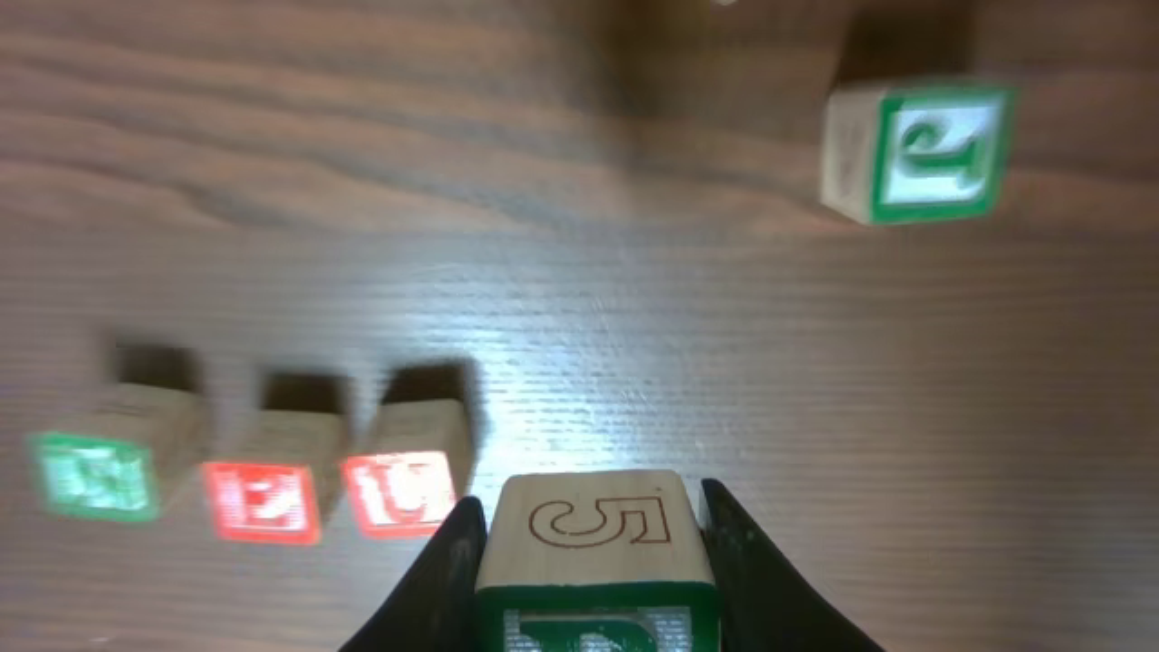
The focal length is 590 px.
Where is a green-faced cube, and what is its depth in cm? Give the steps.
Location: (919, 136)
Edge pixels: (917, 87), (917, 221)
Apparent span = 221 - 87 = 134 px
True span ≈ 3.1 cm
Distance = focal length · true span / apparent span = 590 · 3.1 / 134 = 13.6 cm
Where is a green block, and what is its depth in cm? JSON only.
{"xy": [98, 477], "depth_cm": 17.4}
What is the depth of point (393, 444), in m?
0.175
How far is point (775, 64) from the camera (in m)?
0.158
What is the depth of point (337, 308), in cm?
18.6
